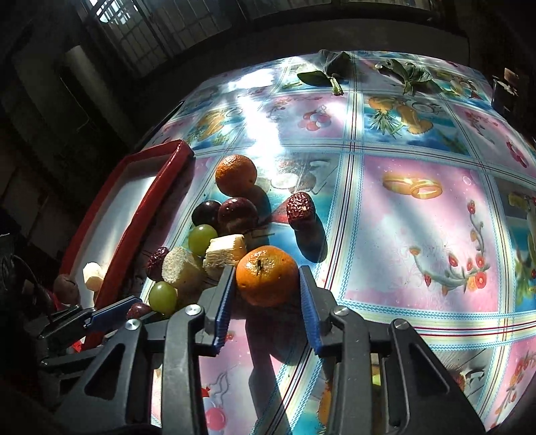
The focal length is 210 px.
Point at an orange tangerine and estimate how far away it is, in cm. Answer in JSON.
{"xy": [266, 276], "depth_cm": 9.9}
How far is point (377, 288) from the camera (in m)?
0.103
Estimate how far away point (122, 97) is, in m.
1.277
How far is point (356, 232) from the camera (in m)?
0.127
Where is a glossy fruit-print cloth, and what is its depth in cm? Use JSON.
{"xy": [419, 214], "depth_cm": 11.6}
